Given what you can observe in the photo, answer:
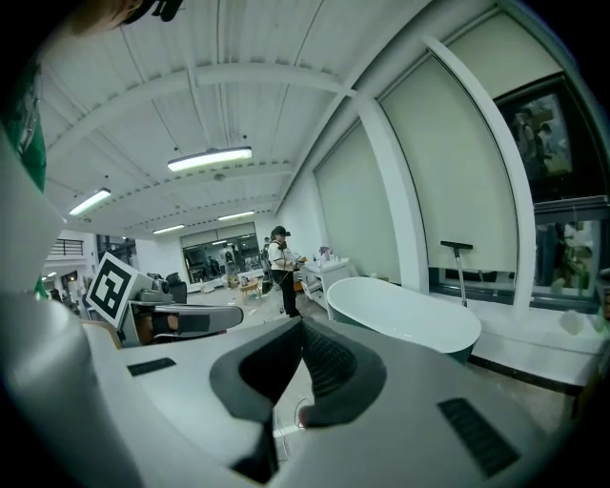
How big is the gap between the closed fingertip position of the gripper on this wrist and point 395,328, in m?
1.421

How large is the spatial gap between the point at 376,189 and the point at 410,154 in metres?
0.537

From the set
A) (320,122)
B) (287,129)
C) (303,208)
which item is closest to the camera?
(320,122)

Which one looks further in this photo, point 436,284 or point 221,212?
point 221,212

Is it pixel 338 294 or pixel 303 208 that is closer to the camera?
pixel 338 294

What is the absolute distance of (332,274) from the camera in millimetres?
1944

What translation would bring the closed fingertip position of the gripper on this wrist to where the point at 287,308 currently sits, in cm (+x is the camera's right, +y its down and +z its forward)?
(-26.2, 90.8, 202.7)

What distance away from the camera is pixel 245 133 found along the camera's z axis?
5.467 ft

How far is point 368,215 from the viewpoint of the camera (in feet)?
5.648

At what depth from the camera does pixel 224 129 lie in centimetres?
144.6

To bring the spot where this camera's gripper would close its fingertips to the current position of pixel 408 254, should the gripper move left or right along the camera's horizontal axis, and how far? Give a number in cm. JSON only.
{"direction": "right", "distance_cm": 95.4}

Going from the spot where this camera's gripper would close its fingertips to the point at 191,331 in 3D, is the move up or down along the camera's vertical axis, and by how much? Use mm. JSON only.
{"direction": "down", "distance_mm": 36}

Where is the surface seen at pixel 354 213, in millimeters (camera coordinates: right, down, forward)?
(705, -465, 1974)

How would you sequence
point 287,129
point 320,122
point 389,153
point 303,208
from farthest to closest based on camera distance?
point 303,208, point 287,129, point 320,122, point 389,153

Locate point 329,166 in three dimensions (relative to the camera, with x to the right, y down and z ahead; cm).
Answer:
(41.7, -136.2, 224.5)

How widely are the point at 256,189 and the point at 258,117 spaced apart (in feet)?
7.893

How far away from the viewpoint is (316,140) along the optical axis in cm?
207.4

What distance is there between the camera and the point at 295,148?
2315mm

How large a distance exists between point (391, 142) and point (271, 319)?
9.439ft

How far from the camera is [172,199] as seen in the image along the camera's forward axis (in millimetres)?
2695

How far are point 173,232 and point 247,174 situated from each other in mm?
3504

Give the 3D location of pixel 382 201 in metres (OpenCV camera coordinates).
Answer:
(0.876, -0.506, 1.468)

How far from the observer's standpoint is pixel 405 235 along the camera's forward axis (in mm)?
1150

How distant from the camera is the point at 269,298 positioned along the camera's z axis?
3333 millimetres

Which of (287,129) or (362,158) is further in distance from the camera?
(287,129)

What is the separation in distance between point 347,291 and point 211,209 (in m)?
4.471

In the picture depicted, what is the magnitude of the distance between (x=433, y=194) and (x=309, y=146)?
191.6cm
